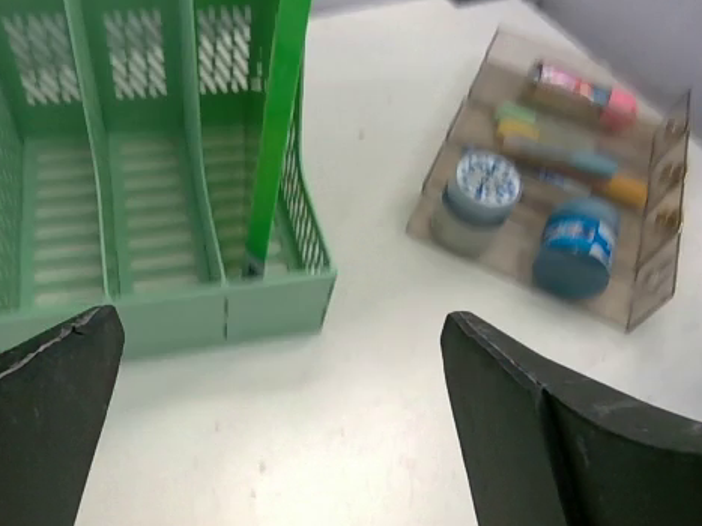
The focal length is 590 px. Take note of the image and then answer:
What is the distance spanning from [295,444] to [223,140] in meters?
0.32

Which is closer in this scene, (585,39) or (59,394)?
(59,394)

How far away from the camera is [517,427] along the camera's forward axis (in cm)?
10.1

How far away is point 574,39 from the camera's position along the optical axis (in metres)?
0.92

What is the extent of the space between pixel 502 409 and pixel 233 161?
1.703 feet

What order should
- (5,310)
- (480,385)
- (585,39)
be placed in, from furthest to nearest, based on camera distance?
(585,39)
(5,310)
(480,385)

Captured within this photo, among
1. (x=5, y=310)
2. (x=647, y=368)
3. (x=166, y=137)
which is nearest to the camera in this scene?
(x=5, y=310)

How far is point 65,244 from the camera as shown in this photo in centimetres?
50.0

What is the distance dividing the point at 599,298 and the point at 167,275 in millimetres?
399

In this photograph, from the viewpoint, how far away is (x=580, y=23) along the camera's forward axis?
0.90 meters

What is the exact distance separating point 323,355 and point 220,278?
10.9 cm

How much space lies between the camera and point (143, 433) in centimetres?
42.4

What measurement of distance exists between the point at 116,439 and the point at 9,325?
0.12 meters

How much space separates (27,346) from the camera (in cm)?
10.9

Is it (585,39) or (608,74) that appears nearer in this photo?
(608,74)

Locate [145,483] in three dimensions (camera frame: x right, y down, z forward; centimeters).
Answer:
(-14.5, 15.5, 40.4)

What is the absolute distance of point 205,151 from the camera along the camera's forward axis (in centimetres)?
58.9

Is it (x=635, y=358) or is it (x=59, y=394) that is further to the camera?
(x=635, y=358)

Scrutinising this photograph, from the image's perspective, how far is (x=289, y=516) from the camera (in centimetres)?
41.2

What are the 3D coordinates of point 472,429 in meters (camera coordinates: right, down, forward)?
(0.025, 0.035, 0.127)

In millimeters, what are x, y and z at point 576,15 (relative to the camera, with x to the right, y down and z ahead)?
(336, -370, 904)

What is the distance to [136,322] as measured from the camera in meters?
0.40

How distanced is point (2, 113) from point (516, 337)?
0.49 m
